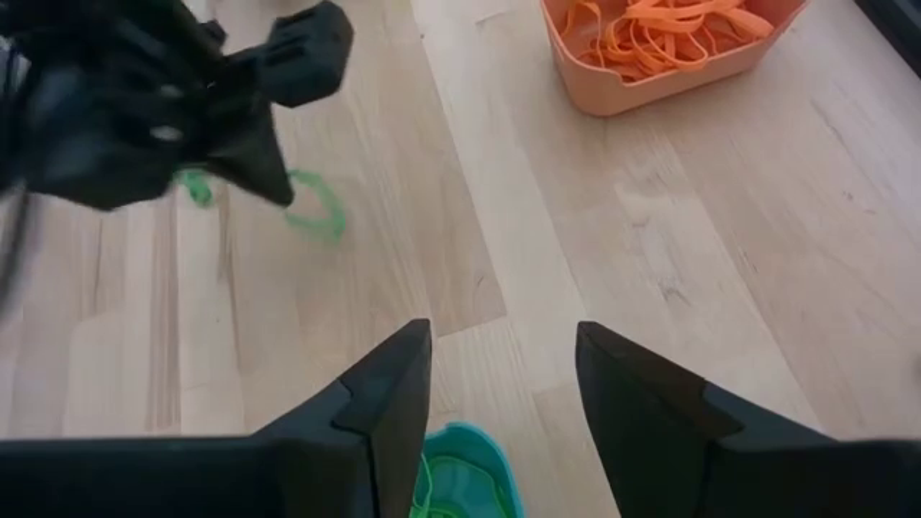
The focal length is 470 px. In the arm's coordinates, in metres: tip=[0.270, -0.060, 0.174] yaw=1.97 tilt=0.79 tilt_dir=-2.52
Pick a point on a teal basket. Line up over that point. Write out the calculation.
Teal basket: at (465, 482)
Spot straight below the gripper: (548, 414)
Gap right in the image ~ -0.049 m
Gap up in the image ~ -0.037 m
Image right, in the arm's axes = (cos(yaw), sin(yaw)) = (cos(1.97), sin(1.97)) = (-0.389, 0.921)
Image up, in the arm's axes = (-sin(yaw), cos(yaw)) = (-0.921, -0.389)
Move = gap right * image right + gap up * image up = -0.049 * (-0.389, 0.921) + (-0.037) * (-0.921, -0.389) = (0.053, -0.031) m
Goal = tip + move = (0.270, -0.060) + (0.053, -0.031) = (0.323, -0.091) m
Distance to move = sqrt(0.053**2 + (-0.031)**2) = 0.061 m
Lined up before the move (within 0.02 m)? 0.061 >= 0.02, so no
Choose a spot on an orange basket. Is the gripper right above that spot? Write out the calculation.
Orange basket: at (602, 95)
Spot straight below the gripper: (548, 414)
Gap right in the image ~ 0.049 m
Gap up in the image ~ 0.195 m
Image right, in the arm's axes = (cos(yaw), sin(yaw)) = (cos(1.97), sin(1.97)) = (-0.389, 0.921)
Image up, in the arm's axes = (-sin(yaw), cos(yaw)) = (-0.921, -0.389)
Move = gap right * image right + gap up * image up = 0.049 * (-0.389, 0.921) + 0.195 * (-0.921, -0.389) = (-0.199, -0.031) m
Goal = tip + move = (0.270, -0.060) + (-0.199, -0.031) = (0.071, -0.091) m
Distance to move = sqrt((-0.199)**2 + (-0.031)**2) = 0.201 m
Lined up (within 0.02 m)? 0.201 >= 0.02, so no
